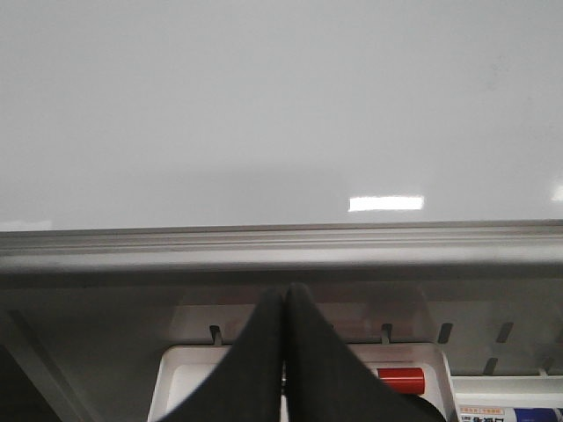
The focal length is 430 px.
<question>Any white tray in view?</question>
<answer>Yep.</answer>
